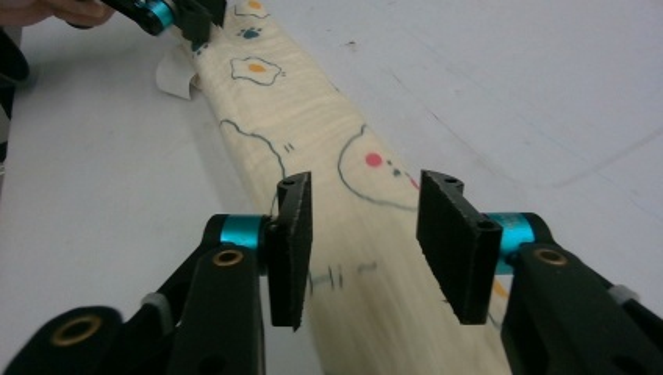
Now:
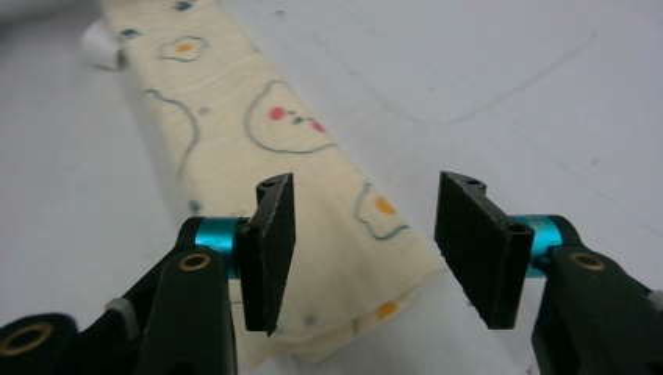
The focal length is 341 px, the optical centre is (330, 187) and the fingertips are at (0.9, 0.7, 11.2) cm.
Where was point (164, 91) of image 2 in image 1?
[244, 122]
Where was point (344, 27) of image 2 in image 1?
[423, 63]
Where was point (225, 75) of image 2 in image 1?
[308, 110]
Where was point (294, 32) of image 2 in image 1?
[369, 66]
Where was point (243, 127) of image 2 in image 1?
[336, 171]
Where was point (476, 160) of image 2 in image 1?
[585, 231]
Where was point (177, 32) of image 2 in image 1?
[248, 54]
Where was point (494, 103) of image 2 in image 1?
[604, 165]
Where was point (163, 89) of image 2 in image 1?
[242, 120]
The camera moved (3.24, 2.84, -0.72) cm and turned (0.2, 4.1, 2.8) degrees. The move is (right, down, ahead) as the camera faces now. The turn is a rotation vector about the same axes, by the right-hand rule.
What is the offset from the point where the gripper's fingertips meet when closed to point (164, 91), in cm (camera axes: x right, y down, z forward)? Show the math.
Same point in image 1: (244, 122)
Lens distortion: small
Corrected for the turn = (244, 122) rotated by (-0.2, -4.1, -2.8) degrees = (214, 127)
Shift in x = 214 - 164 = 50 px
Pixels from centre = 214 - 330 = -116 px
Depth = (focal length · move right - pixels from centre · move ahead) / shift = (341 · 3.24 - (-116) · (-0.72)) / 50 = (1104.84 - 83.52) / 50 = 1021.32 / 50 = 20.4 cm
Right of the camera = (x - centre x) · depth / focal length = (164 - 330) · 20.4 / 341 = -9.9 cm
Down from the camera = (y - centre y) · depth / focal length = (91 - 187) · 20.4 / 341 = -5.7 cm
Offset = (right, down, depth) - fingertips = (-9.9, -5.7, 20.4) - (0.9, 0.7, 11.2) = (-10.8, -6.4, 9.2) cm
Would the fingertips close on that exact spot? no
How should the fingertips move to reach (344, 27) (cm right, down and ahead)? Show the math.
Same point in image 1: (423, 63)
Lens distortion: small
Corrected for the turn = (423, 63) rotated by (-0.2, -4.1, -2.8) degrees = (391, 63)
Shift in x = 391 - 344 = 47 px
Pixels from centre = 391 - 330 = 61 px
Depth = (focal length · move right - pixels from centre · move ahead) / shift = (341 · 3.24 - 61 · (-0.72)) / 47 = (1104.84 - (-43.92)) / 47 = 1148.76 / 47 = 24.4 cm
Right of the camera = (x - centre x) · depth / focal length = (344 - 330) · 24.4 / 341 = 1.0 cm
Down from the camera = (y - centre y) · depth / focal length = (27 - 187) · 24.4 / 341 = -11.4 cm
Offset = (right, down, depth) - fingertips = (1.0, -11.4, 24.4) - (0.9, 0.7, 11.2) = (0.1, -12.1, 13.2) cm
Would the fingertips close on that exact spot? no
